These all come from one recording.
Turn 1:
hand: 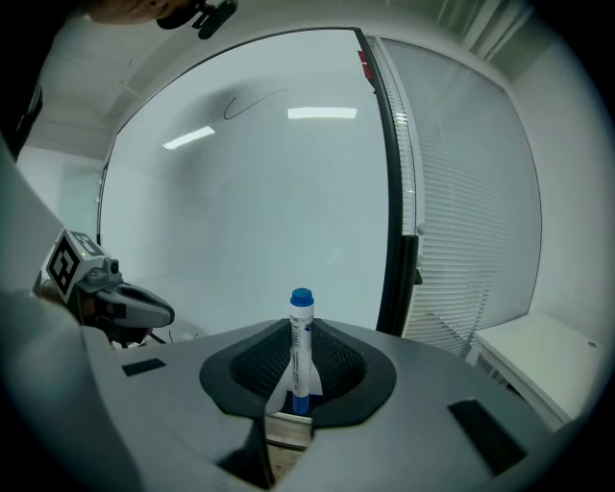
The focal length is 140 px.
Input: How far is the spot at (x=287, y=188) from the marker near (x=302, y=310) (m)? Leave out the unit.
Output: 0.159
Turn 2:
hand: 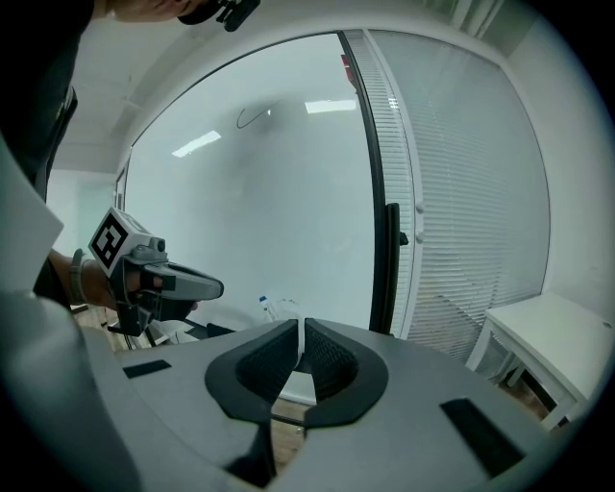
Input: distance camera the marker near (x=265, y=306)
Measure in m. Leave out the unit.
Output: 0.296
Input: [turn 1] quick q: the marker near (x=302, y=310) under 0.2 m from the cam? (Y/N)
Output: Y.
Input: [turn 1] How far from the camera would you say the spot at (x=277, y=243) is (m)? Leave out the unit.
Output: 0.199
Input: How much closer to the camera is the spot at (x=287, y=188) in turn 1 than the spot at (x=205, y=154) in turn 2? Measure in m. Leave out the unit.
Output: 0.101
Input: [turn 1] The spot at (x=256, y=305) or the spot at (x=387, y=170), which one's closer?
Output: spot at (x=387, y=170)
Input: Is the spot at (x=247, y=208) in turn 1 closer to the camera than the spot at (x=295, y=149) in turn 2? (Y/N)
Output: Y.
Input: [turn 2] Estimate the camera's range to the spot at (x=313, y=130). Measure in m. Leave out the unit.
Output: 0.235
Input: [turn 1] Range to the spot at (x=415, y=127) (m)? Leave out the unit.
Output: 0.382
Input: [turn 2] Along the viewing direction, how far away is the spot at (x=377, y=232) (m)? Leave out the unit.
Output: 0.230
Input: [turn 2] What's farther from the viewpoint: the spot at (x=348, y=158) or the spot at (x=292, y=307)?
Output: spot at (x=292, y=307)
